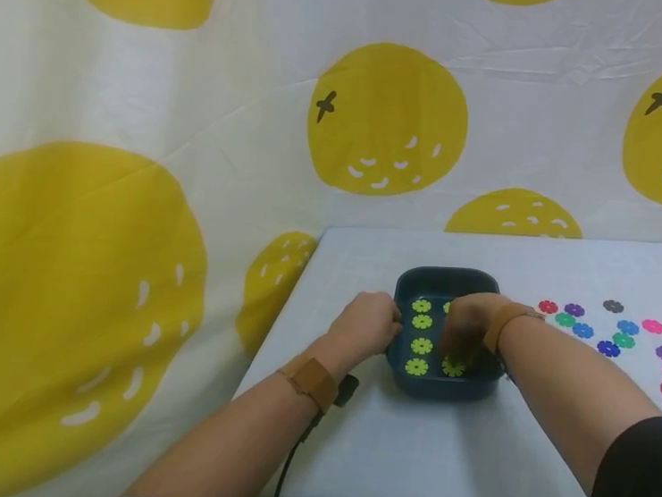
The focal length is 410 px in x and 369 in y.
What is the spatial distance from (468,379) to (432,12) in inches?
25.17

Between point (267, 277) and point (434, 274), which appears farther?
point (267, 277)

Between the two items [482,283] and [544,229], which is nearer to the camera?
[482,283]

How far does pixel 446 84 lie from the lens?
27.77 inches

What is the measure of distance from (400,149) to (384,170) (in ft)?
0.204

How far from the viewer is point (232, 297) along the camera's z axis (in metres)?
0.648

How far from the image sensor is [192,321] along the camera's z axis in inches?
22.40

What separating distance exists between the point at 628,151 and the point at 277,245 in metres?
0.682

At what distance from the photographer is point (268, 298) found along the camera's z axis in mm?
740

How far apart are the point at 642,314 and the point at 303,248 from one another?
2.081 feet

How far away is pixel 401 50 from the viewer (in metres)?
0.685

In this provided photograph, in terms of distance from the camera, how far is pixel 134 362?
1.608 ft

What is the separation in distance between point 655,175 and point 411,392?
2.122ft

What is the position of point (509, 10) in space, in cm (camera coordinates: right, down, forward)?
(28.4, -42.8, 60.3)

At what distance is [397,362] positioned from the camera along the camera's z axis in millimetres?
608

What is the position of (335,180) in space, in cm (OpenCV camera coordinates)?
(1.0, -15.9, 87.0)

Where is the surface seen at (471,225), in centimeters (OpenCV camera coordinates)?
(30.5, -5.6, 86.6)

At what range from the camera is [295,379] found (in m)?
0.418

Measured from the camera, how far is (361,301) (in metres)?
0.519

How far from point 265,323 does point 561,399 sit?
1.685 ft
